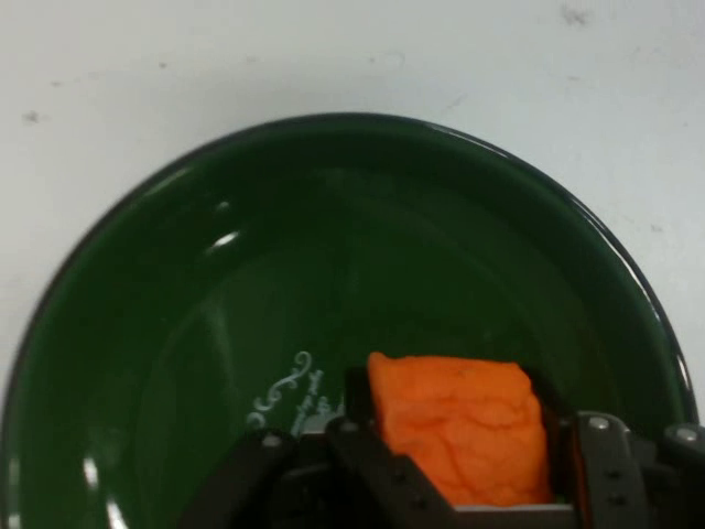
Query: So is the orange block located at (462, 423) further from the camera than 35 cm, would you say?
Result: No.
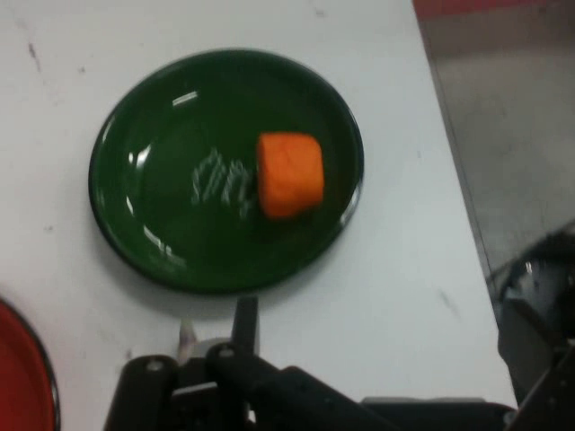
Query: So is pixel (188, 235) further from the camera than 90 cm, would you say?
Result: No.
